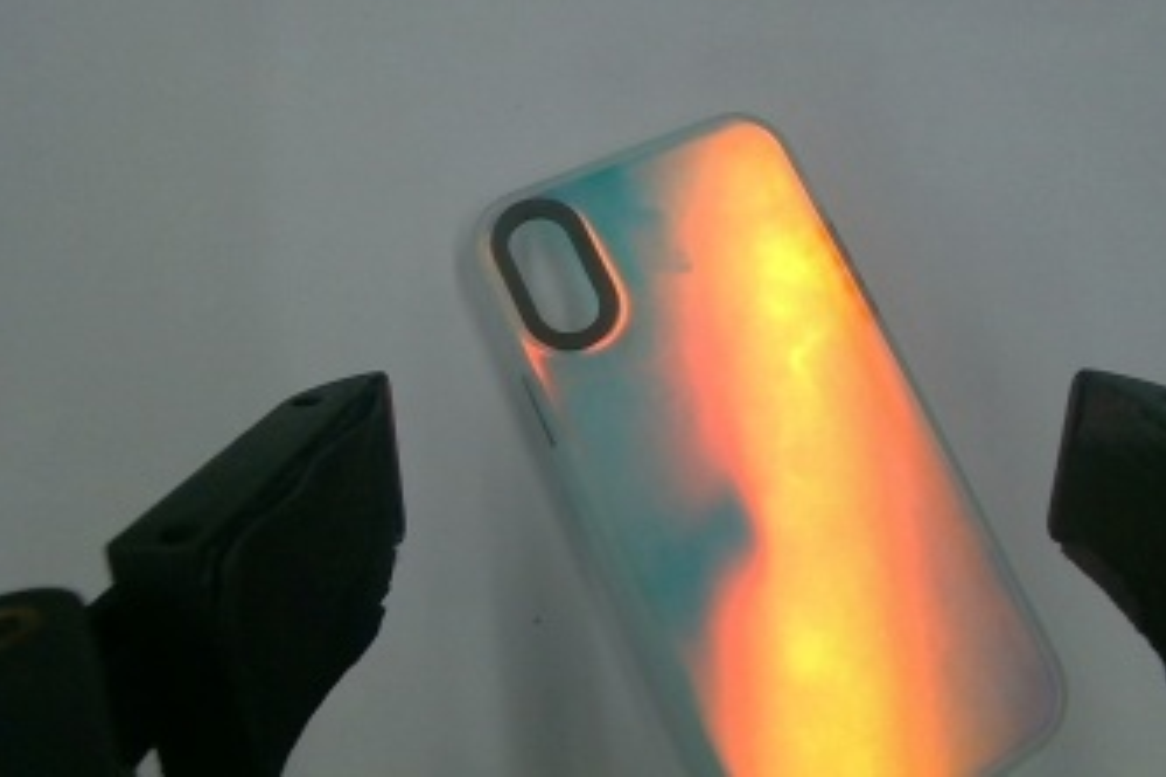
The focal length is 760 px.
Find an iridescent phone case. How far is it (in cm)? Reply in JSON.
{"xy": [758, 446], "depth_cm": 16.2}
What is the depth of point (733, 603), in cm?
15.4
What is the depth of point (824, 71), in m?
0.186
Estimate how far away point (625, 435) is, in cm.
15.8
